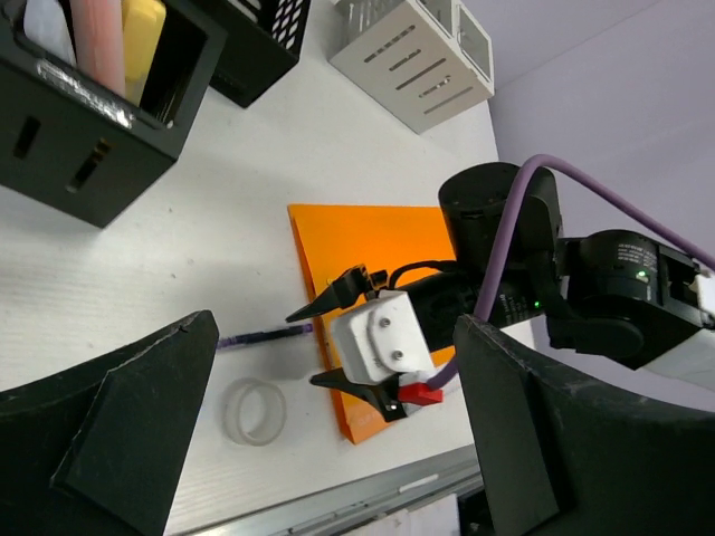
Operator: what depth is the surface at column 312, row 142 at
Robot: 50.3 cm
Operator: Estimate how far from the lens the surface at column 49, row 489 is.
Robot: 7.0 cm
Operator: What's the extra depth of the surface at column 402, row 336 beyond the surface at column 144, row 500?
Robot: 14.9 cm
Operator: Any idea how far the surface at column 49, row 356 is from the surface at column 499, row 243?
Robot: 28.8 cm
